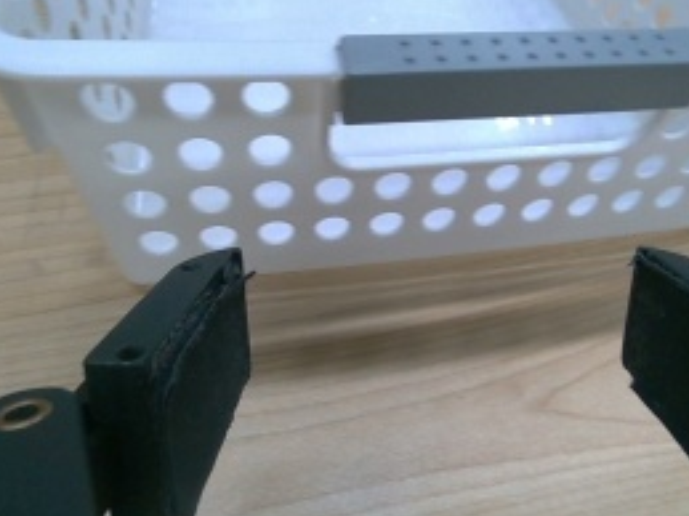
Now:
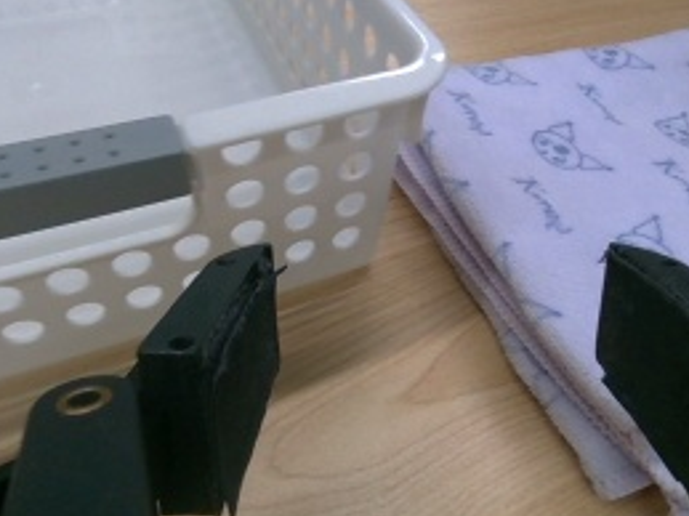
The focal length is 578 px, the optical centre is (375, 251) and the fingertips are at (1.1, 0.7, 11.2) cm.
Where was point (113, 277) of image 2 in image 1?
[533, 183]
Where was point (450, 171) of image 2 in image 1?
out of view
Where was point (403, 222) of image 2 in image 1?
out of view
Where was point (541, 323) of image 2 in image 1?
out of view
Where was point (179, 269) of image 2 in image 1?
[577, 190]
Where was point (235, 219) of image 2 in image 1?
[652, 150]
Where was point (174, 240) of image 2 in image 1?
[600, 158]
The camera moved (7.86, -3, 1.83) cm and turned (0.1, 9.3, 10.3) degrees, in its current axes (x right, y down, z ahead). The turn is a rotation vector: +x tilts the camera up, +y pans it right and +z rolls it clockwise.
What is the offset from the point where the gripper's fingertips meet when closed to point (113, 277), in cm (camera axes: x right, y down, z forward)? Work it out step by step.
Match in image 1: (533, 183)
Lens distortion: small
With the camera's turn undone = (533, 183) rotated by (-0.1, -9.3, -10.3) degrees = (422, 168)
Disparity in x = 422 − 113 = 309 px
Pixels from centre = 422 − 375 = 47 px
Depth = (focal length × move right − pixels from centre × move ahead) ÷ disparity = (578 × 7.86 − 47 × 1.83) ÷ 309 = (4543.08 − 86.01) ÷ 309 = 4457.07 ÷ 309 = 14.4 cm
Right of the camera = (x − centre x) × depth ÷ focal length = (113 − 375) × 14.4 ÷ 578 = -6.5 cm
Down from the camera = (y − centre y) × depth ÷ focal length = (277 − 251) × 14.4 ÷ 578 = 0.6 cm
From the fingertips = (right, down, depth) − fingertips = (-6.5, 0.6, 14.4) − (1.1, 0.7, 11.2) = (-7.6, -0.1, 3.2) cm
Between the fingers? no
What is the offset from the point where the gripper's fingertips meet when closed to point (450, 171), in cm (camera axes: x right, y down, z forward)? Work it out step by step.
Match in image 1: out of view, so can't triangulate
Depth ≈ 18.9 cm
Right of the camera = (x − centre x) × depth ÷ focal length = (450 − 375) × 18.9 ÷ 578 = 2.5 cm
Down from the camera = (y − centre y) × depth ÷ focal length = (171 − 251) × 18.9 ÷ 578 = -2.6 cm
From the fingertips = (right, down, depth) − fingertips = (2.5, -2.6, 18.9) − (1.1, 0.7, 11.2) = (1.4, -3.3, 7.7) cm
Between the fingers? no
